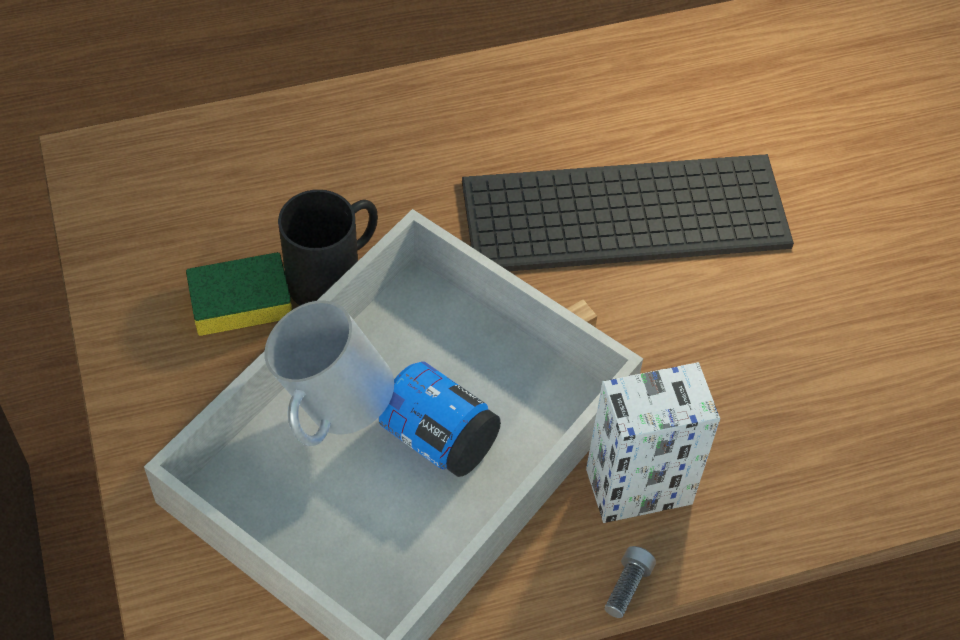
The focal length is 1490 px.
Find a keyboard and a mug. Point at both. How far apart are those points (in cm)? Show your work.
Keyboard: at (626, 213), depth ≈ 167.5 cm
Mug: at (320, 229), depth ≈ 161.3 cm
Offset in the image plane ≈ 33.7 cm
Depth offset = 167.5 − 161.3 = 6.2 cm
Distance = √(offset in the image plane² + depth offset²) = √(33.7² + 6.2²) = 34.3 cm
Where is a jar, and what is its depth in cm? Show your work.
Pixel: (440, 419)
Edge pixels: (394, 388), (487, 452)
Apparent size = √((487 − 394)² + (452 − 388)²) = 113 px
Actual size ≈ 11.4 cm
Distance = focal length × actual size ÷ apparent size = 1490 × 11.4 ÷ 113 = 150.3 cm
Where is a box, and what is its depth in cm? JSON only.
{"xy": [651, 441], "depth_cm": 135.5}
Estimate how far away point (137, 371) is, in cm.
156.1
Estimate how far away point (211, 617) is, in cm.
141.3
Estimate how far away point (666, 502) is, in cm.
147.4
